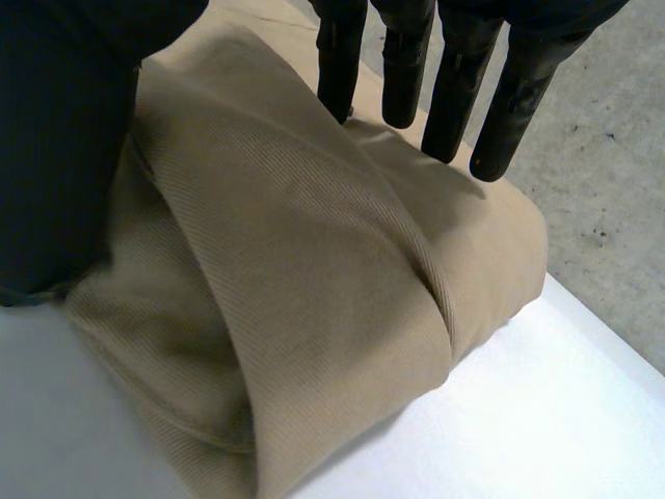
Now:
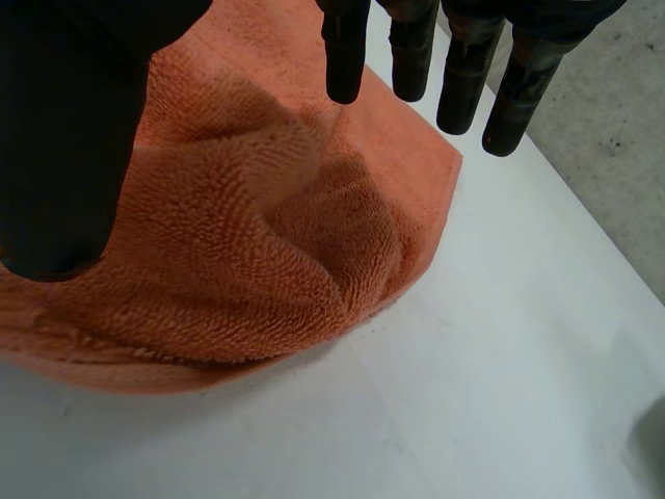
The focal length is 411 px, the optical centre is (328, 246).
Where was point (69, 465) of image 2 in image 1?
out of view
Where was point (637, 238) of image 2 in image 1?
[651, 335]
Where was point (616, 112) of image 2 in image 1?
[593, 201]
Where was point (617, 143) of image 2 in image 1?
[602, 233]
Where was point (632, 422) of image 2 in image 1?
out of view
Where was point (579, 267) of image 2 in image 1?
[636, 398]
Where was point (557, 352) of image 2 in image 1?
out of view
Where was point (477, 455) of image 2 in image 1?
out of view
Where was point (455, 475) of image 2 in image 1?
out of view
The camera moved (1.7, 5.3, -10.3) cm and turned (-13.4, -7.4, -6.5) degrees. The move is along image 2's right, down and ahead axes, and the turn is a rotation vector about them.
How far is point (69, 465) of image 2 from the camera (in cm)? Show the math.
Same point in image 1: out of view, so can't triangulate
Estimated depth: about 9.9 cm
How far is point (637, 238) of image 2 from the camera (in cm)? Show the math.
Same point in image 1: (651, 335)
Lens distortion: small
Corrected for the turn = (651, 335) rotated by (13.4, 7.4, 6.5) degrees = (725, 284)
Shift in x = 725 - 637 = 88 px
Pixels from centre = 725 - 328 = 397 px
Depth = (focal length * move right - pixels from centre * move ahead) / shift = (411 * 1.7 - 397 * (-10.3)) / 88 = (698.7 - (-4089.1)) / 88 = 4787.8 / 88 = 54.4 cm
